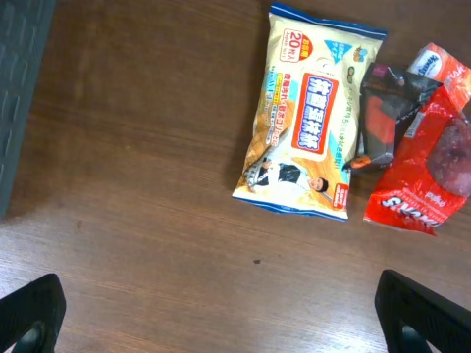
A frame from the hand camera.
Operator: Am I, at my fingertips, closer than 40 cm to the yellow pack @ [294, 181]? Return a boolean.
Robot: True
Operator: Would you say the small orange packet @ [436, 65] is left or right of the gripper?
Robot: right
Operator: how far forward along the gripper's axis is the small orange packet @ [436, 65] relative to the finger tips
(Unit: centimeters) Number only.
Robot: 30.6
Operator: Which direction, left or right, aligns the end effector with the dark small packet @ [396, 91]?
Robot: right
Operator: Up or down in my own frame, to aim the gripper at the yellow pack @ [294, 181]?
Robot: down
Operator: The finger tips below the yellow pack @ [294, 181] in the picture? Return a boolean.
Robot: True
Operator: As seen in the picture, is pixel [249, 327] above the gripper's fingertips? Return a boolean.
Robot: False
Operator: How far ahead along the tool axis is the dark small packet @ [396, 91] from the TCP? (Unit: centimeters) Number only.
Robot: 29.4
